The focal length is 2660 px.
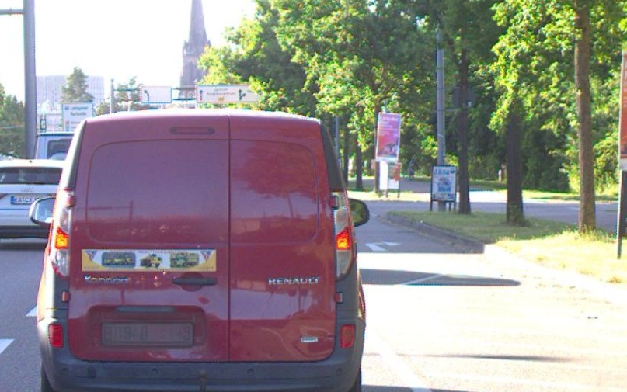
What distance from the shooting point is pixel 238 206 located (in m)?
13.5

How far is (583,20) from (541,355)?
2148 cm

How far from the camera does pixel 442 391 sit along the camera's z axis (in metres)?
17.3

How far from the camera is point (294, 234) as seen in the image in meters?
13.5

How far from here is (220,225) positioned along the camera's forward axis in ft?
44.1

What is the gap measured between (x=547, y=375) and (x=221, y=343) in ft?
18.9

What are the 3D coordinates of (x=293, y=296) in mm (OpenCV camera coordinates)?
(-101, 510, 13494)

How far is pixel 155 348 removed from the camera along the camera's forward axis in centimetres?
1348

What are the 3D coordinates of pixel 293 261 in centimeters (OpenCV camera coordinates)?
(-10, 33, 1349)

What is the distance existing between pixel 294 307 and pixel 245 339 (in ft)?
0.97

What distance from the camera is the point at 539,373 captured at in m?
19.0

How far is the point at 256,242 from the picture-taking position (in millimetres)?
13456

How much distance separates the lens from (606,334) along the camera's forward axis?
2288cm

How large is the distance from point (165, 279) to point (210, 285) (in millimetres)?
238

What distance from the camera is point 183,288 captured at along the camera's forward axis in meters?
13.5

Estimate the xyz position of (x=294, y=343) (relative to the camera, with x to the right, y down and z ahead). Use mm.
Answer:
(-96, 742, 13490)
